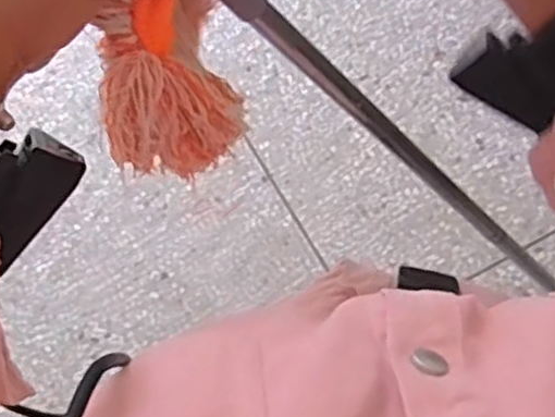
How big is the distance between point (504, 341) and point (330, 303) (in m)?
0.14

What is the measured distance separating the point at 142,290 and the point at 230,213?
0.23 m

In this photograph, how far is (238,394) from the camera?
0.770ft

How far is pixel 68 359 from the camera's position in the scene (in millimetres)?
1360

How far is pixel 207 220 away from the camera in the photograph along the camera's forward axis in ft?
4.84

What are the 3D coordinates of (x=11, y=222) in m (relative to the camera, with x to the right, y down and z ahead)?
(-0.123, 0.007, 0.327)

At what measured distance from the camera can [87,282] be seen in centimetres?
142.7

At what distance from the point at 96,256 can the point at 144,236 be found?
0.10m

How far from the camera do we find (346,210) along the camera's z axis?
1503mm

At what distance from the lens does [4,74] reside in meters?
0.30

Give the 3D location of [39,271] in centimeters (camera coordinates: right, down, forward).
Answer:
(-47.7, 12.6, 142.9)

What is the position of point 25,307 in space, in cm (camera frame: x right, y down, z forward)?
(-49.3, 19.3, 139.5)

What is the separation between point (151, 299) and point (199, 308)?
0.312 ft

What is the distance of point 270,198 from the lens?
1498 millimetres

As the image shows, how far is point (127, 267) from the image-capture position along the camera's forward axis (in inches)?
56.84

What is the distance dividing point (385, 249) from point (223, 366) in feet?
4.09

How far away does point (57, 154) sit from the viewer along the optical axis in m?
0.34

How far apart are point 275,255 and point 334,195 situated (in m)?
0.18
